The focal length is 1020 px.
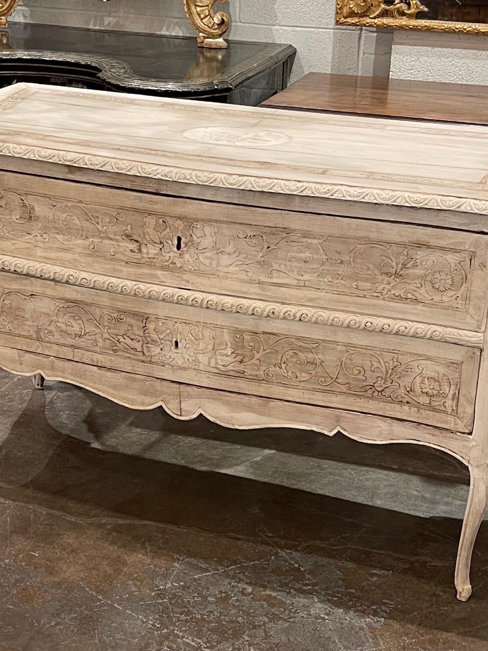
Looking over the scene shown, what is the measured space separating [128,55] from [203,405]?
1716mm

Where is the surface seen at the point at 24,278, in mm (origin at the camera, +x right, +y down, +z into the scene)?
(-521, -112, 2401)

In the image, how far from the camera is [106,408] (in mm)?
3153

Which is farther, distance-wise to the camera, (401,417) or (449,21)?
(449,21)

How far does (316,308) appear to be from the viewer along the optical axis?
7.10 feet

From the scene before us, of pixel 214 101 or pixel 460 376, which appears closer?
pixel 460 376

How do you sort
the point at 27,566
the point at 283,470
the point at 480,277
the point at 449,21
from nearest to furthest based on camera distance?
the point at 480,277 < the point at 27,566 < the point at 283,470 < the point at 449,21

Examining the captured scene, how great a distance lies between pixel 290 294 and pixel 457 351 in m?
0.37

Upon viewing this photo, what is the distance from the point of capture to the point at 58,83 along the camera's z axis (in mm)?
3543

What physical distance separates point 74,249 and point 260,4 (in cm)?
191

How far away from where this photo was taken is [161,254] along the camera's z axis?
224 centimetres

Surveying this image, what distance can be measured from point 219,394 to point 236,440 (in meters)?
0.73

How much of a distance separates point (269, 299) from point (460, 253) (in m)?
0.42

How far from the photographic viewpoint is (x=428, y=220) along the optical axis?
2.02 metres

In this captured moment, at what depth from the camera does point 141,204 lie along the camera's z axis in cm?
221

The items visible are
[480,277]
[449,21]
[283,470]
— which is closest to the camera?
[480,277]

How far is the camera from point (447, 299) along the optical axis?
2.06 metres

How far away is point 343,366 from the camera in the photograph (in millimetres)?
2196

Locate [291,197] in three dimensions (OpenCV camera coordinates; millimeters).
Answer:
(97, -261, 2092)

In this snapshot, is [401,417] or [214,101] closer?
[401,417]

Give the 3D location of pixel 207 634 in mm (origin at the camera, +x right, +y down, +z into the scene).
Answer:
(-80, 670, 2189)

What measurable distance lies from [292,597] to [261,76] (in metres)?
1.93

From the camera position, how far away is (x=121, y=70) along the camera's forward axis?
11.0 feet
